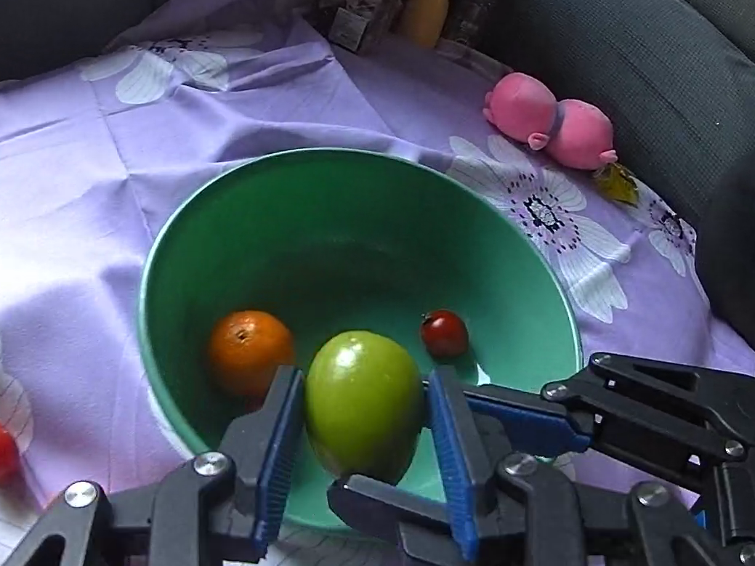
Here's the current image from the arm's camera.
In the real world, how wide is the small red cherry tomato seen at (444, 333), in inches?
Answer: I'd say 1.1 inches.
Need the closer of the purple flowered cloth seen at (32, 201) and the smooth green oval fruit seen at (364, 406) to the camera.
Answer: The smooth green oval fruit is nearer the lens.
Guess how far the round green plastic bowl seen at (522, 249) is from the lens. I need it in inches.
Answer: I'd say 9.9 inches.
how far between the smooth green oval fruit seen at (364, 406) and the orange tangerine seen at (250, 350)
I need it in inches.
Answer: Roughly 4.3 inches in a straight line.
